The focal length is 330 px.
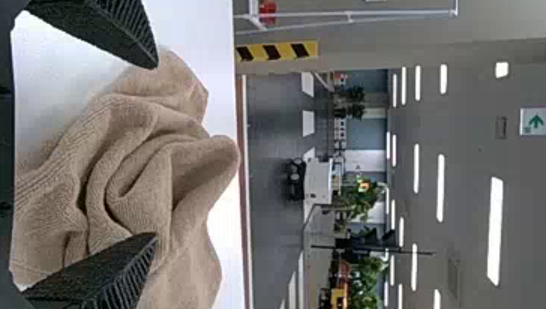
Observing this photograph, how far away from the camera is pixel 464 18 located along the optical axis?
183.7 cm

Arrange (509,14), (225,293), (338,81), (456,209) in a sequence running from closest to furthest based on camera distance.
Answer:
(225,293), (509,14), (456,209), (338,81)

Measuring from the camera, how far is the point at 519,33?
1.77 m

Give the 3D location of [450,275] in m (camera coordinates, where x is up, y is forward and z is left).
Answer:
(-2.030, 5.321, -2.986)

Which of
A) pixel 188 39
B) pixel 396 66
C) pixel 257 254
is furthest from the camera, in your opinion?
pixel 257 254

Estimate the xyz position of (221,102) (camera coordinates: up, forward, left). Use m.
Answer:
(0.090, 0.564, 0.089)

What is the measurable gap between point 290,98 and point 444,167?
10.295ft

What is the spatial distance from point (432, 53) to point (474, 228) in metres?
3.33

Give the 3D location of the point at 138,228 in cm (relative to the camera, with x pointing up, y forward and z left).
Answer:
(-6.1, 27.3, 11.0)

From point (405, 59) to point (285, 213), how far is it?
3.22 meters

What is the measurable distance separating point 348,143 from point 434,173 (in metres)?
3.71

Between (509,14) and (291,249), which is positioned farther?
(291,249)

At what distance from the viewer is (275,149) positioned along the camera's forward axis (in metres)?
4.43

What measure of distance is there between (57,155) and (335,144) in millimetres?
10263

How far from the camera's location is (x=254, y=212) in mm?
3458

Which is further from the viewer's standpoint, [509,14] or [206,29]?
[509,14]

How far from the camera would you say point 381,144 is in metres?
9.83

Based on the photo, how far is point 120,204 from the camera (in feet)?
0.86

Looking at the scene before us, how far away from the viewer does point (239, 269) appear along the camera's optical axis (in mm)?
651

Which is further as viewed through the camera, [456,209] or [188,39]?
[456,209]

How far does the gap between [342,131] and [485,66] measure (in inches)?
241.53

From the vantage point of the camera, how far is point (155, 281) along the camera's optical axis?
0.29m

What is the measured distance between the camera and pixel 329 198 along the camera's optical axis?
512.4cm
